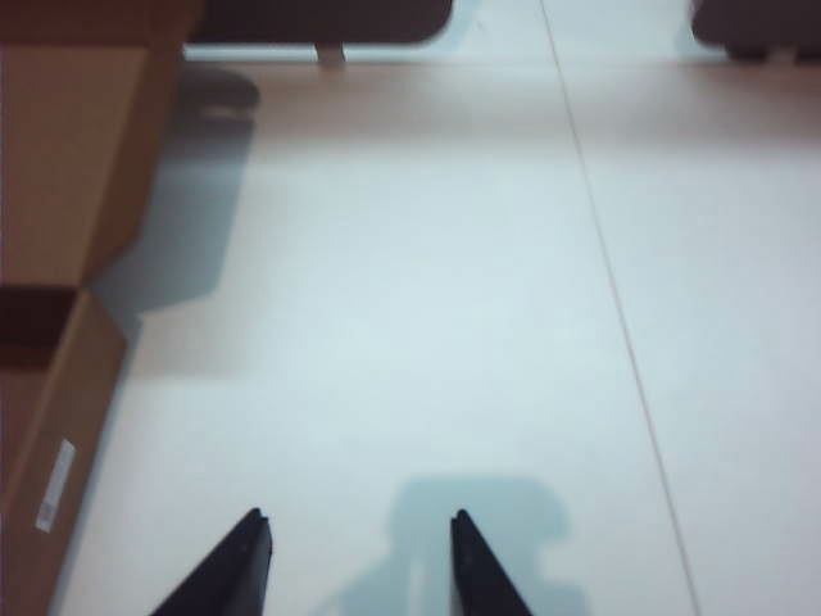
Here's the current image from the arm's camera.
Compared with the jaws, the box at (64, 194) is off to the left.
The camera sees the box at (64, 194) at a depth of 13.3 inches.
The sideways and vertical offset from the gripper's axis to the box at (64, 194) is 7.9 inches left and 1.6 inches down.
